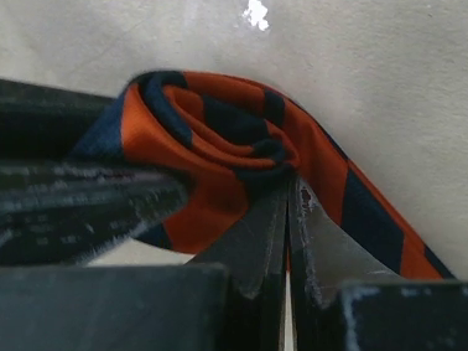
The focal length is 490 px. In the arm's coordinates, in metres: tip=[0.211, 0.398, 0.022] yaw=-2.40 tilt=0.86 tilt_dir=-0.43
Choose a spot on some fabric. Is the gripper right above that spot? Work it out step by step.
Fabric: at (228, 132)
Where the gripper would land: (287, 186)
Offset right in the image ≈ -0.004 m
Offset up in the image ≈ 0.019 m
Image right, in the arm's axes = (cos(yaw), sin(yaw)) = (cos(-2.40), sin(-2.40)) = (-0.737, -0.675)
Image up, in the arm's axes = (-sin(yaw), cos(yaw)) = (0.675, -0.737)
Move = offset right * image right + offset up * image up = -0.004 * (-0.737, -0.675) + 0.019 * (0.675, -0.737) = (0.016, -0.011) m
Goal = tip + move = (0.211, 0.398) + (0.016, -0.011) = (0.227, 0.387) m
Length of the move = sqrt(0.016^2 + (-0.011)^2) = 0.019 m
Lined up (within 0.02 m)? 0.019 < 0.02, so yes
